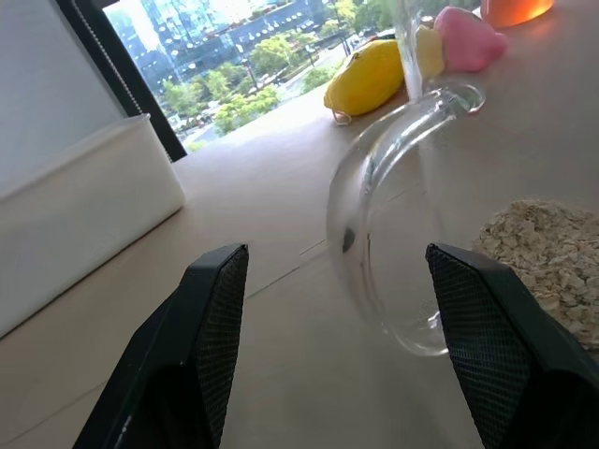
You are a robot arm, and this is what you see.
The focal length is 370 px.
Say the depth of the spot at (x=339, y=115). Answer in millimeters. It's about 404 millimeters away.
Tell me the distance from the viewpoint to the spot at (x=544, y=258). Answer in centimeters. Its depth is about 13.3 centimeters.
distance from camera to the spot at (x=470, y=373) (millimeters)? 78 millimeters.
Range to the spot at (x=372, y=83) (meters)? Somewhere near 0.361 meters.
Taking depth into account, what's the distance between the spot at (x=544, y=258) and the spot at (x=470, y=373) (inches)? Around 3.1 inches, point to point.
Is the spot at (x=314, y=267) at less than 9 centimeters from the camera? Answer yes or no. No.
